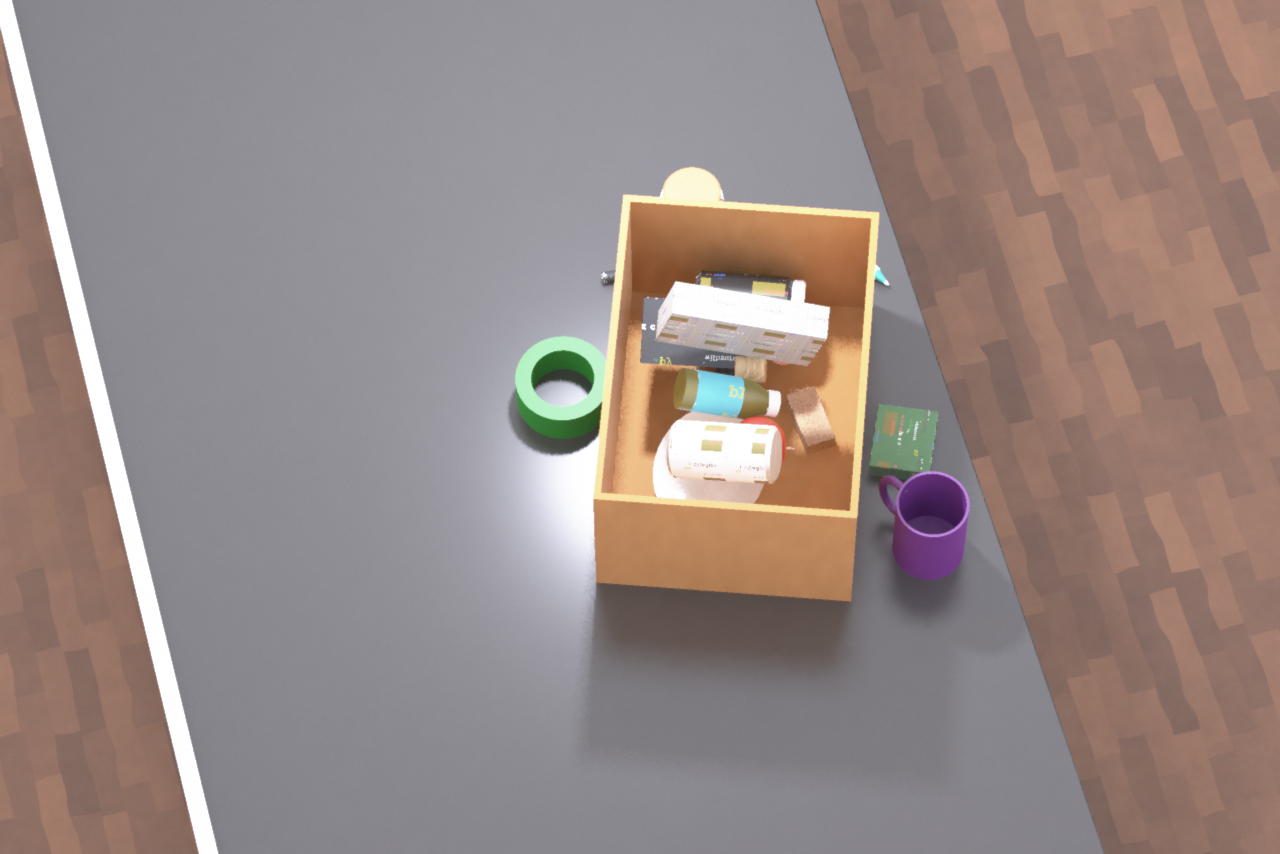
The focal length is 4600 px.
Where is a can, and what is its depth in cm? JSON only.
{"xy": [724, 452], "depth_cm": 524.2}
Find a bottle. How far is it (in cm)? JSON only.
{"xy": [723, 395], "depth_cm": 531.4}
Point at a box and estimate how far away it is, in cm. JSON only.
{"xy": [810, 420], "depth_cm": 547.8}
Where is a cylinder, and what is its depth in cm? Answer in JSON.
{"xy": [751, 368], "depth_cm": 536.0}
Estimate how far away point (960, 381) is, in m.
6.29
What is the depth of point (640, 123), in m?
5.70
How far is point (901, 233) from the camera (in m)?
6.40
